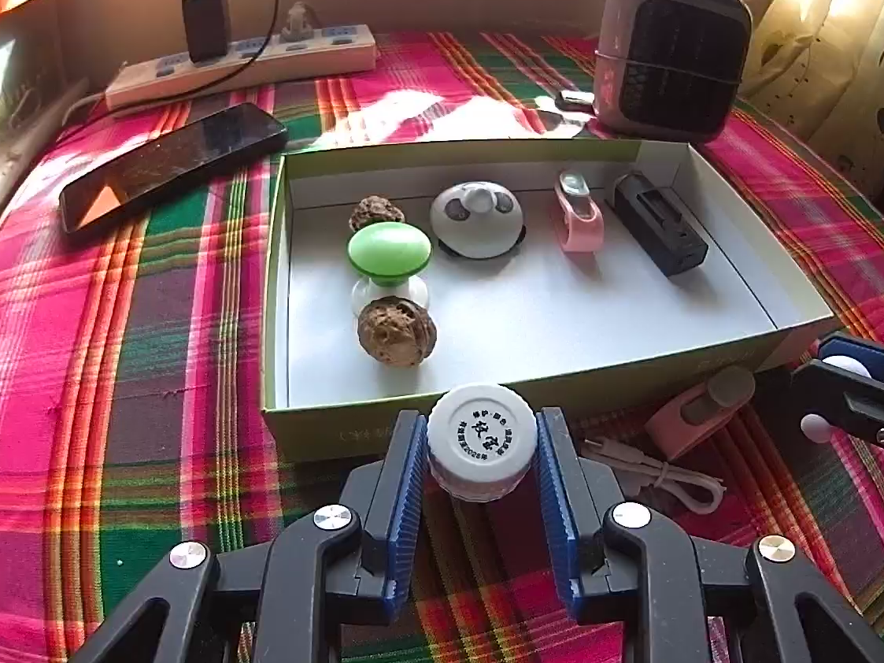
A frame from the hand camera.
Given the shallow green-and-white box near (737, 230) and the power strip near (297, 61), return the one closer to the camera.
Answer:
The shallow green-and-white box.
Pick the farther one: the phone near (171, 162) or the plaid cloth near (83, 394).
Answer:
The phone.
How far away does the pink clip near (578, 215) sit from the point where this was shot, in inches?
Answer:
9 in.
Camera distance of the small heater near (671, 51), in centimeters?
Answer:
29 cm.
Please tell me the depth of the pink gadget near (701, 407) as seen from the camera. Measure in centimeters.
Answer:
17 cm.
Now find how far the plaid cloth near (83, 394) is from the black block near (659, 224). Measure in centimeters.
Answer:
29 cm.
